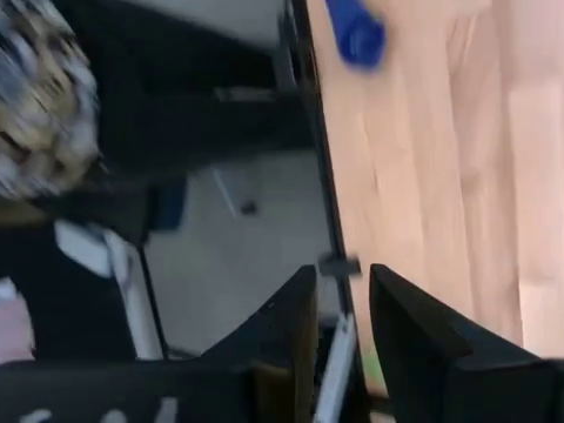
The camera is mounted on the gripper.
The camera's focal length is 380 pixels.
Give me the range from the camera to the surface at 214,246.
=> 180.0 cm.
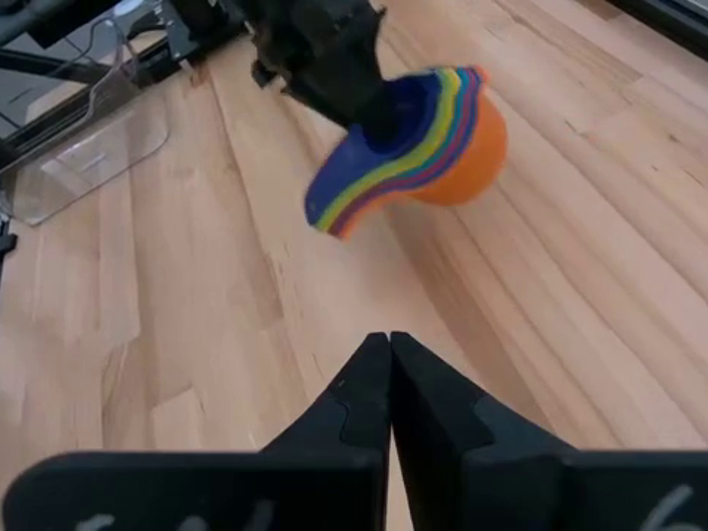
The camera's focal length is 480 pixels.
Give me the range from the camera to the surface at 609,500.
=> 3.7 cm.
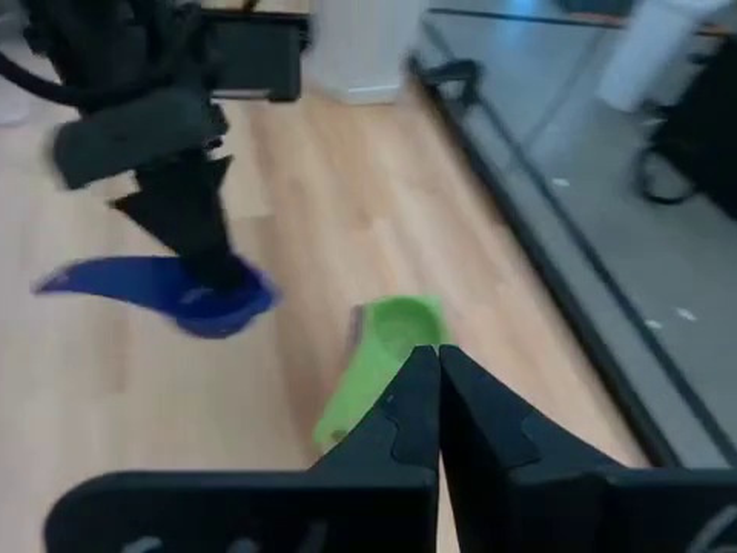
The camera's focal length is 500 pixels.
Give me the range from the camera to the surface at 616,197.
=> 205.5 cm.
